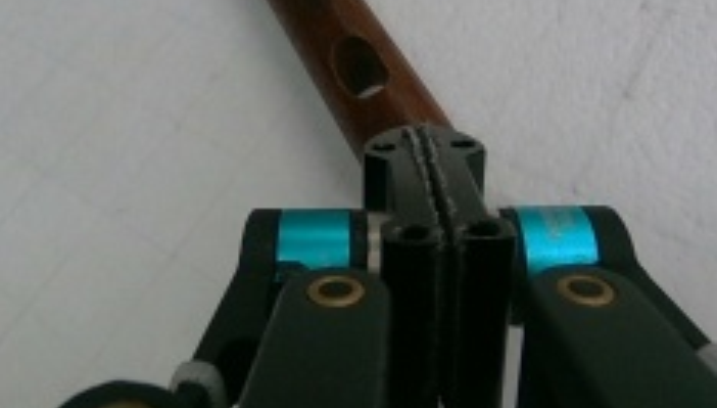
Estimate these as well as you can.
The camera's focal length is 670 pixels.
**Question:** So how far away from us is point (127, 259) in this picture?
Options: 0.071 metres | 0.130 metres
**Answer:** 0.130 metres

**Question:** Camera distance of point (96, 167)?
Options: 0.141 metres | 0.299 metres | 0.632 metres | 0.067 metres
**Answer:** 0.141 metres

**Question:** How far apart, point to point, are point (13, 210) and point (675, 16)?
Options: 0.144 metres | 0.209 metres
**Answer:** 0.144 metres

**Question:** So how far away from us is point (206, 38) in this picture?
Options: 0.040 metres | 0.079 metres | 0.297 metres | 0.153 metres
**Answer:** 0.153 metres

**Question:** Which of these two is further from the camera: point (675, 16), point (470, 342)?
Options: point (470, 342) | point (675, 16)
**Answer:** point (675, 16)

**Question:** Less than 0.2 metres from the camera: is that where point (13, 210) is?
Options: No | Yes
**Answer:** Yes

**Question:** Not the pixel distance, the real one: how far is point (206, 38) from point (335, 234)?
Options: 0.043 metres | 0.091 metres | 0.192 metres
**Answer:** 0.091 metres

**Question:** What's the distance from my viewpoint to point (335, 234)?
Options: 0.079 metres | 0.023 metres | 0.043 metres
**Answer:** 0.079 metres

